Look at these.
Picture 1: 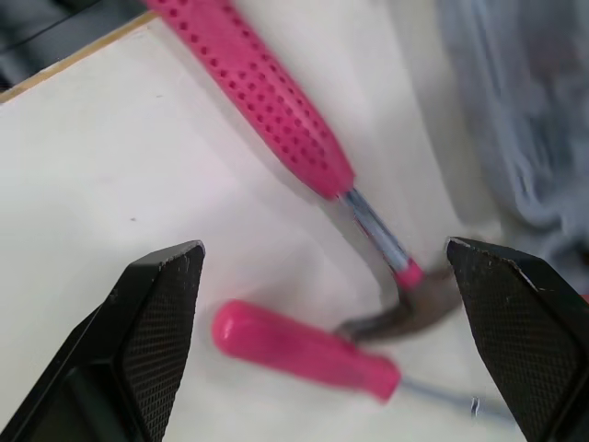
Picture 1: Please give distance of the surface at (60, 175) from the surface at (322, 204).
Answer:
~9.1cm
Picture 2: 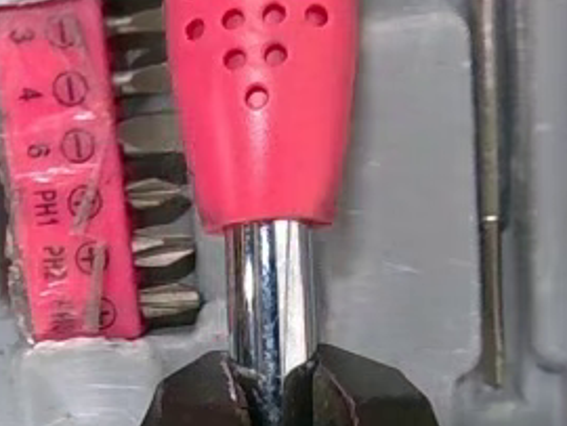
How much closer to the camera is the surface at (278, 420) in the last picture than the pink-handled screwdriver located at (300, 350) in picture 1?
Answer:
4.3cm
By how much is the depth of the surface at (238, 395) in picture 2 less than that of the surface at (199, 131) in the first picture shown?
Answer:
3.9cm
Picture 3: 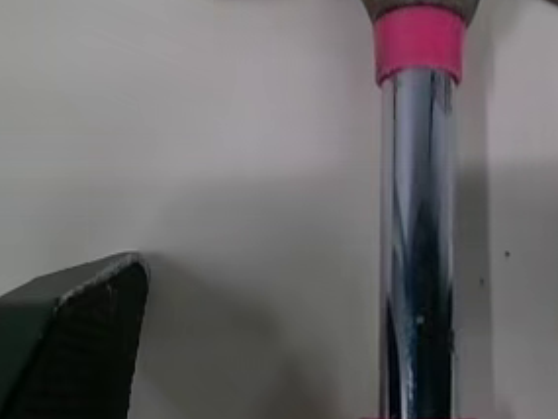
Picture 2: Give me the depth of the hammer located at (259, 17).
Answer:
~9.4cm
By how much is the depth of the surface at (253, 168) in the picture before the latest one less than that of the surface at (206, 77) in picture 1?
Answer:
2.8cm
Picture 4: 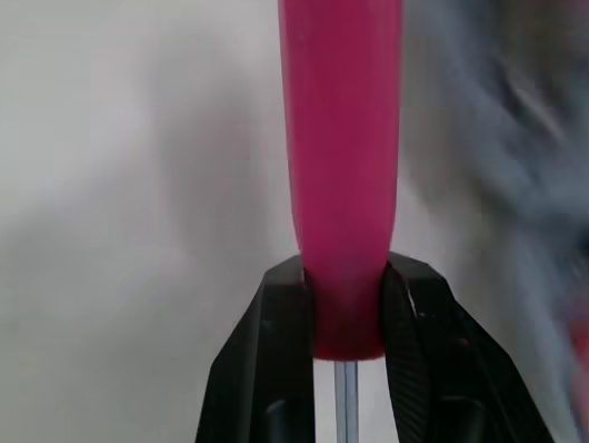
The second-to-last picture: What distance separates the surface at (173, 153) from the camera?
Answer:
~10.5cm
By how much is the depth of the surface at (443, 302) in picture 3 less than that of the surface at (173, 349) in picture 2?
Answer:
2.1cm
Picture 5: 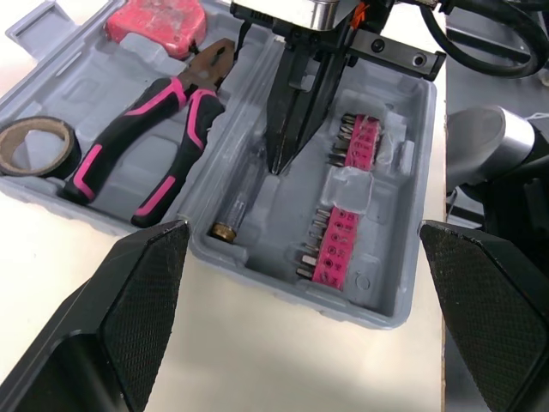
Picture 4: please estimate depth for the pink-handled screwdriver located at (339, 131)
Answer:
~7.5cm
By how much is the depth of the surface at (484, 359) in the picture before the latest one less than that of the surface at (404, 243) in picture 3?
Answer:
3.3cm
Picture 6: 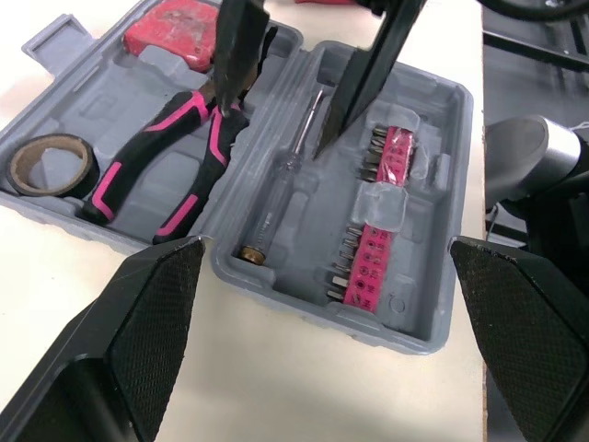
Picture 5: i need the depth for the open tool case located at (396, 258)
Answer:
~18.7cm
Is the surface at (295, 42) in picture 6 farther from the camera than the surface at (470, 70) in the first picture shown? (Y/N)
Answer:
Y
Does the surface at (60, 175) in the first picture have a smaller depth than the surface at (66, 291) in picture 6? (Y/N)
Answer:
Y
